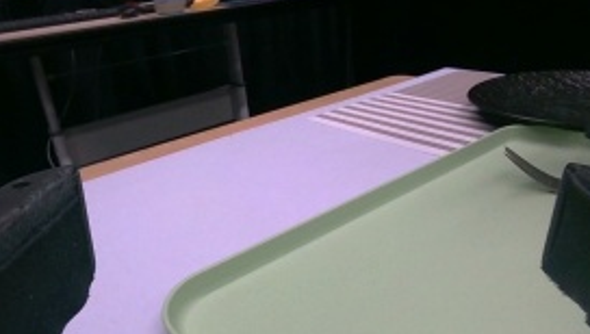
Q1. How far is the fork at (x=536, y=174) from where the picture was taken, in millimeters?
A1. 367

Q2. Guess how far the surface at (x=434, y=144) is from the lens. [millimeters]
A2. 465

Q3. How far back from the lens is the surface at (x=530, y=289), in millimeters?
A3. 248

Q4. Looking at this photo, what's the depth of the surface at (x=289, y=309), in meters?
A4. 0.248

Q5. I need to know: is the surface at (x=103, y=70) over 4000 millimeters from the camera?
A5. Nope

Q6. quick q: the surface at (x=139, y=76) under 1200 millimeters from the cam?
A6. Nope

